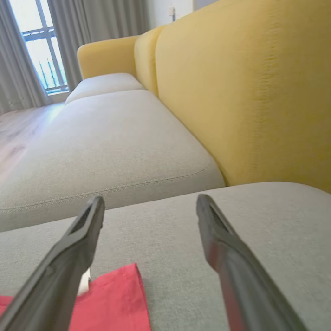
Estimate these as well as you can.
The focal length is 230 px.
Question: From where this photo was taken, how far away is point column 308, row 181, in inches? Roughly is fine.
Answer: 20 inches.

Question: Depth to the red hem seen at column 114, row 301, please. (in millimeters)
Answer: 201 millimeters.

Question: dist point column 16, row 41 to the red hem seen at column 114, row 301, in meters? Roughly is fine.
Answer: 3.70 meters.

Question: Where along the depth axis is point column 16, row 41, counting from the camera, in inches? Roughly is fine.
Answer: 114 inches.

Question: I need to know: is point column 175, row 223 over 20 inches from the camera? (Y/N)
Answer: N.

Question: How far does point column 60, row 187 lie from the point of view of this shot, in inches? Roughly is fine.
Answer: 19 inches.

